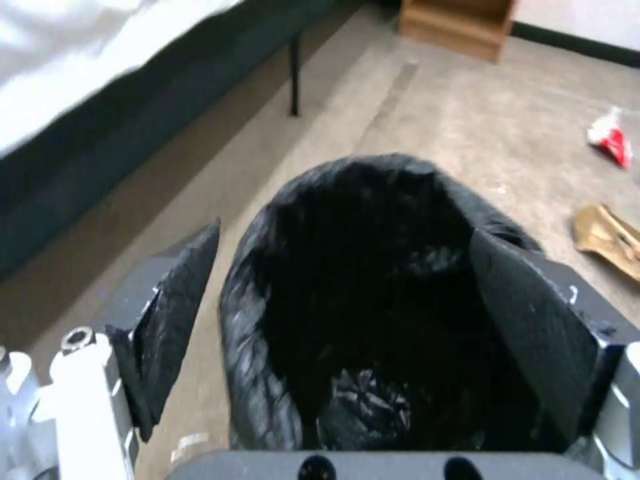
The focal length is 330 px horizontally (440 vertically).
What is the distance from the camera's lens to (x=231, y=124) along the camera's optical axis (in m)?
0.841

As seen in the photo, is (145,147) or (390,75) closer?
(145,147)

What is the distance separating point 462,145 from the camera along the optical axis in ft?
2.937

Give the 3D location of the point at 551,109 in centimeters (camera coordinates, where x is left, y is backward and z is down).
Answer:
(-75.3, -105.6, -31.4)

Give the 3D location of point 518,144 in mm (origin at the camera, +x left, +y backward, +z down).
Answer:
(-566, -926, -201)

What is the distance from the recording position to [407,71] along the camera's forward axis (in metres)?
1.110

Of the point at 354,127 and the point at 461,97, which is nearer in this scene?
the point at 354,127

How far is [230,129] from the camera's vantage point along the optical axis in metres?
0.826

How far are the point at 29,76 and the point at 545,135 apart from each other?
3.791 ft

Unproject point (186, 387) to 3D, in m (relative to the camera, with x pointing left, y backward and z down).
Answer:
(0.196, -0.476, 0.164)

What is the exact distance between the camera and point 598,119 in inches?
41.33

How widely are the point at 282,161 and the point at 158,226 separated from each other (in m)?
0.293

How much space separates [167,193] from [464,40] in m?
1.182

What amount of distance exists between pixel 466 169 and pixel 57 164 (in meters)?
0.824

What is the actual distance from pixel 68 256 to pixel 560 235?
39.52 inches

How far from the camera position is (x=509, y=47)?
1333 mm

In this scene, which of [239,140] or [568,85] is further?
[568,85]

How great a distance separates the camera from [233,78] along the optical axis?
560 millimetres

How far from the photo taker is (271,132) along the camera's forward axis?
0.837 metres

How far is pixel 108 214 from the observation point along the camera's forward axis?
634 millimetres

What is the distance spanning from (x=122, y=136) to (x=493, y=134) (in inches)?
36.71

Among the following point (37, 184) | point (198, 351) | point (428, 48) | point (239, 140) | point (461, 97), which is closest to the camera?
point (37, 184)

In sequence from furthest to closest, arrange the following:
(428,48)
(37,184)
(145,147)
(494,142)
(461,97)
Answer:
(428,48)
(461,97)
(494,142)
(145,147)
(37,184)
